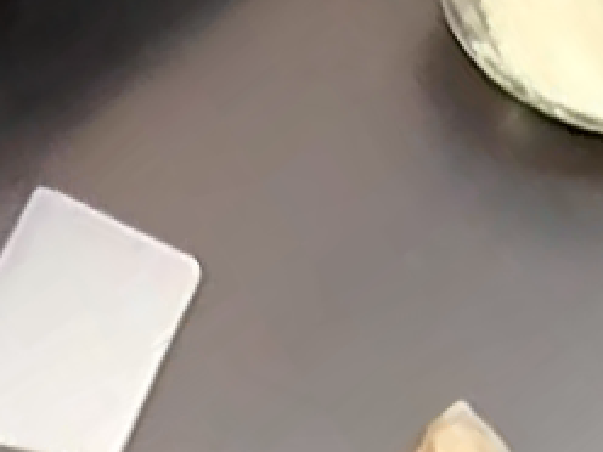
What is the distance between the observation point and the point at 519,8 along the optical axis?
73.0 centimetres

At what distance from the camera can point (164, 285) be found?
653 mm

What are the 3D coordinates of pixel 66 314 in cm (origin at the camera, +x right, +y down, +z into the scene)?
(-10.8, 4.1, 64.7)

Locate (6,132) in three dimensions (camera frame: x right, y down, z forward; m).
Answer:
(-0.163, -0.052, 0.776)

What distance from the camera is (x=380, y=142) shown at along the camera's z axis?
0.76 meters

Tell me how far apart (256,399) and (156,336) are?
0.06 m

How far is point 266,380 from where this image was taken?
0.64m

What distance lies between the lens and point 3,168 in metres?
0.78

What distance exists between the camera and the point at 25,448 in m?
0.62

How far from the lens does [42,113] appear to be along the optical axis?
78.8cm

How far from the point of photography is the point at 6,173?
2.582ft

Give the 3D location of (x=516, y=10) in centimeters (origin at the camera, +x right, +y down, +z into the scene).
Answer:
(10.8, -10.8, 72.9)

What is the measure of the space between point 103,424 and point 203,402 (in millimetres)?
46

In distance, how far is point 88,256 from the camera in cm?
65.9
